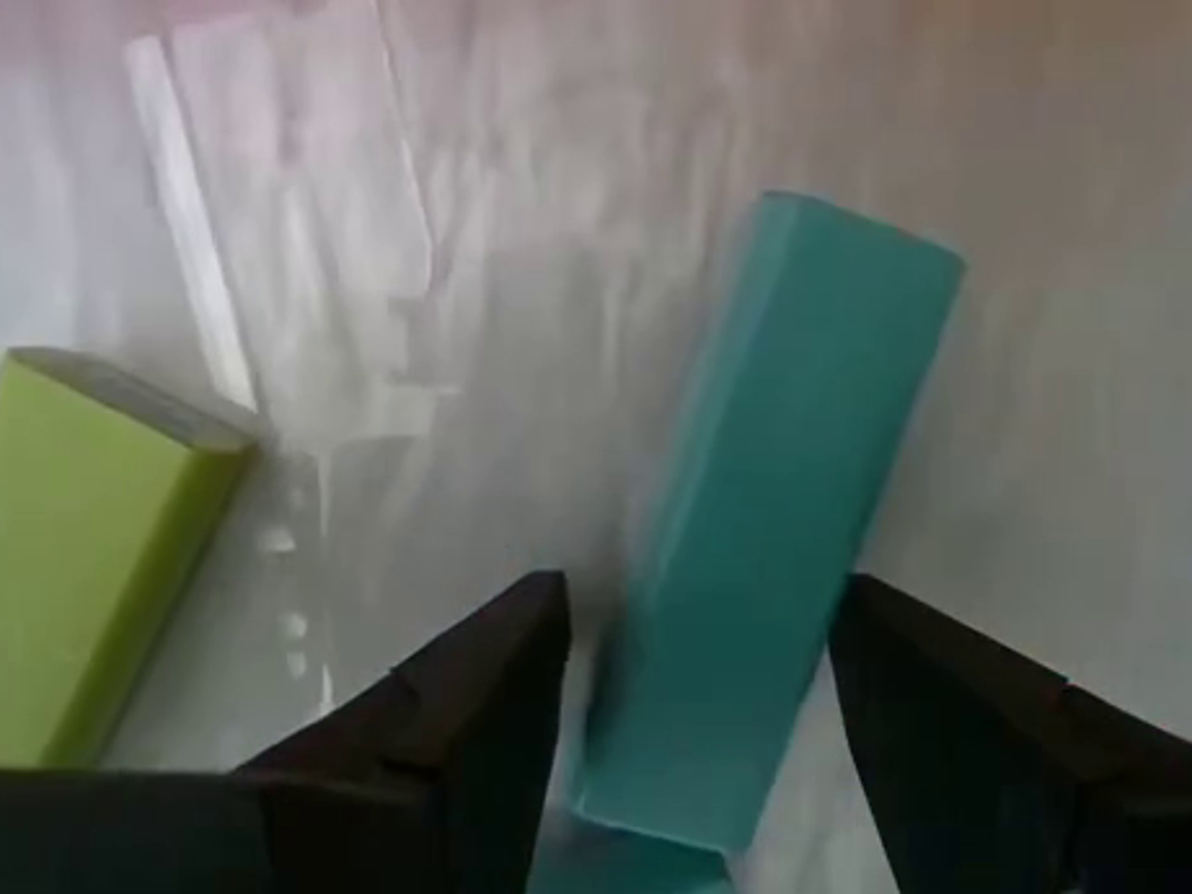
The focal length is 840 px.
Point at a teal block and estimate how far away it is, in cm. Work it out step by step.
Pixel: (820, 347)
Opposite edges: (639, 829), (868, 220)
Apparent span = √((868 − 639)² + (829 − 220)²) = 651 px
Real span ≈ 7.4 cm
Distance from the camera = focal length × real span / apparent span = 840 × 7.4 / 651 = 9.5 cm
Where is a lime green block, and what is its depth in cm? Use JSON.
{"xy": [96, 468], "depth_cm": 8.8}
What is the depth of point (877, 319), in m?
0.09
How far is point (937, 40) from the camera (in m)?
0.10
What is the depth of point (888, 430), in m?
0.09
